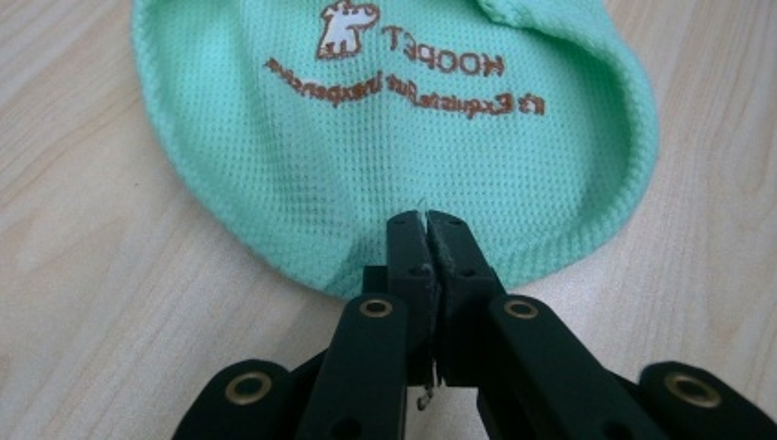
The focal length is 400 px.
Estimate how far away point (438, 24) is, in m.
0.13
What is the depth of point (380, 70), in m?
0.11
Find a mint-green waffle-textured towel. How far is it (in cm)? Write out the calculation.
Position in the image: (347, 112)
Endpoints: (164, 148), (655, 148)
Size in the image = 655 - 164 = 491 px
True size ≈ 13.0 cm
Depth = focal length · true size / size in the image = 400 · 13.0 / 491 = 10.6 cm
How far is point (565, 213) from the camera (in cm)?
10.6
